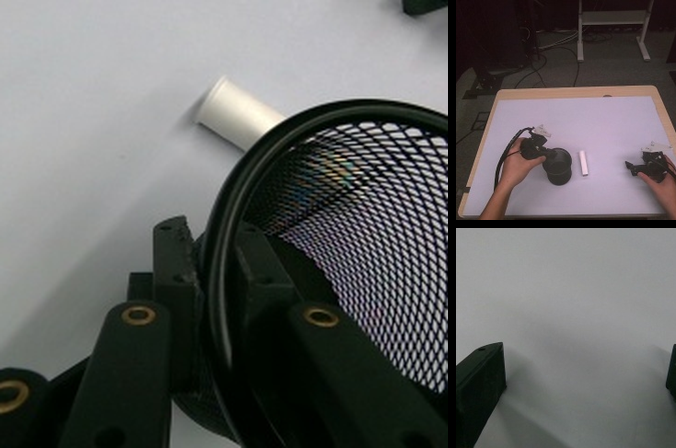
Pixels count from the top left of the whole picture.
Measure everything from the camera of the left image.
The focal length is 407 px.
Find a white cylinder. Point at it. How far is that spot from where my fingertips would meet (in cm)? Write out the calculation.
Where the fingertips would meet: at (202, 251), depth ≈ 11.4 cm
White cylinder: at (238, 113), depth ≈ 19.4 cm
Ahead = object depth − fingertip depth = 19.4 − 11.4 = 8.0 cm
Right of the fingertips ≈ 2.4 cm
Down from the fingertips ≈ -6.1 cm
Straight-line distance = √(ahead² + right² + down²) = √(8.0² + 2.4² + (-6.1)²) = 10.3 cm
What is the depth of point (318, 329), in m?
0.07
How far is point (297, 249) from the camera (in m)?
0.20
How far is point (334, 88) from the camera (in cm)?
23.6
